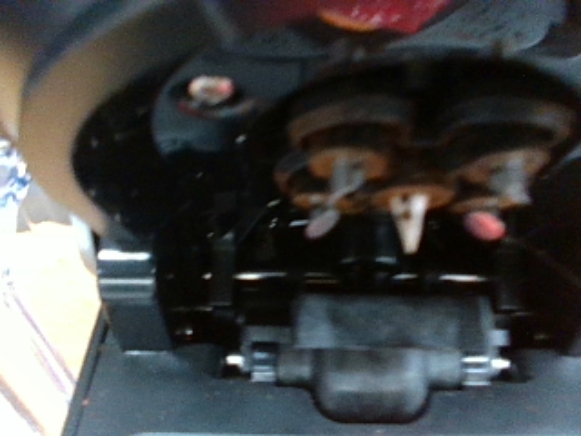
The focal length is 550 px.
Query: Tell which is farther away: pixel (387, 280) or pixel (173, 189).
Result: pixel (387, 280)
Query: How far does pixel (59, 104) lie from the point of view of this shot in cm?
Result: about 5.0 cm
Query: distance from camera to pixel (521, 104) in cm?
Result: about 5.9 cm
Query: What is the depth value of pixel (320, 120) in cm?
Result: about 6.0 cm
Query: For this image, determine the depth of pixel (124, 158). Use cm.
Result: about 7.1 cm
